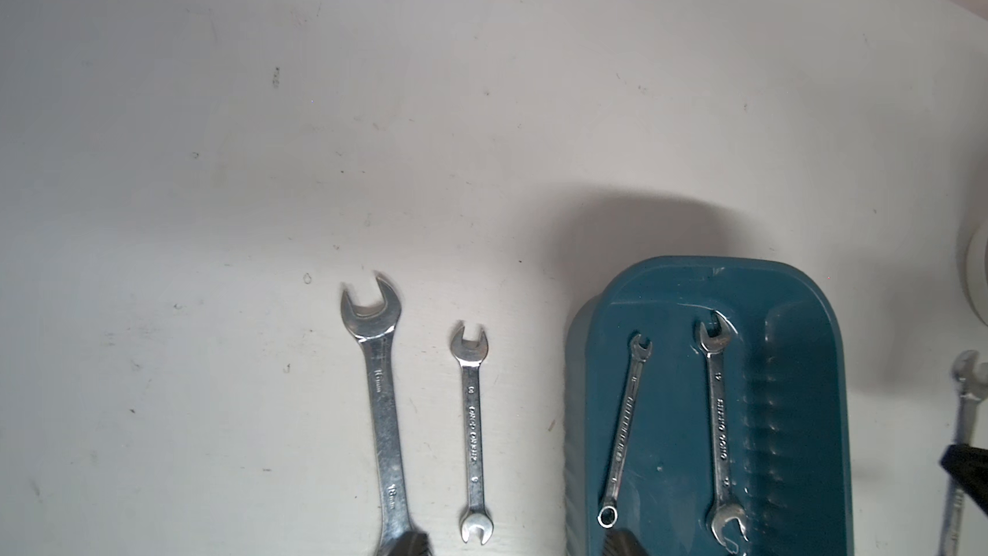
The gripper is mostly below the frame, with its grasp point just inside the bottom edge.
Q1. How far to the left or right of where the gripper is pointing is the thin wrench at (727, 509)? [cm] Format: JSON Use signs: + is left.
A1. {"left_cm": -14.7}

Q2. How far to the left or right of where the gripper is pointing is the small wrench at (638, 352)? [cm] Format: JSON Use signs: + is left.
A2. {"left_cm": -8.1}

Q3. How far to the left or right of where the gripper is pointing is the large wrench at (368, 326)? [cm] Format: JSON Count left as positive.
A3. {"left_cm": 8.8}

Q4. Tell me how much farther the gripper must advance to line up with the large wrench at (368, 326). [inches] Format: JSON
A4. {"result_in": 5.5}

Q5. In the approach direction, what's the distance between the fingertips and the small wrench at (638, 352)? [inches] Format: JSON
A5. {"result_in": 6.6}

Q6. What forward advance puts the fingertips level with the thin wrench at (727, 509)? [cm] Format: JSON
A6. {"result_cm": 12.9}

